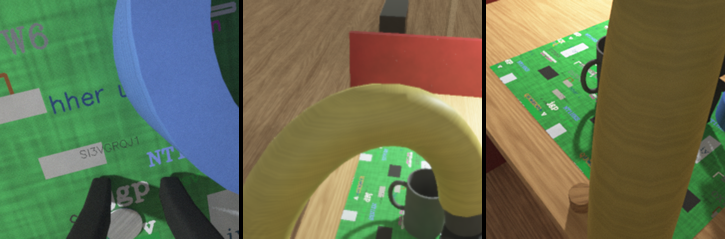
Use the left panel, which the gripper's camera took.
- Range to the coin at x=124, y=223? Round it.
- Its depth is about 4 inches.
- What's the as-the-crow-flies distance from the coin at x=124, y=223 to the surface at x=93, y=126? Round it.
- That's roughly 2 inches.
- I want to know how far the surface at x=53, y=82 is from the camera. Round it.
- Estimated at 3 inches.
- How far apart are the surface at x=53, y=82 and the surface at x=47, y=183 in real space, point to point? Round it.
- Looks like 2 inches.
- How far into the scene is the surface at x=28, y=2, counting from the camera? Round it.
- Roughly 3 inches.
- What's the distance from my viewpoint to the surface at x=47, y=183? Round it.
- 4 inches or so.
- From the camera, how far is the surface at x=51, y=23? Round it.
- 3 inches from the camera.
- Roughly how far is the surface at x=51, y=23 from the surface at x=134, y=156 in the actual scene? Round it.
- The distance is about 3 inches.
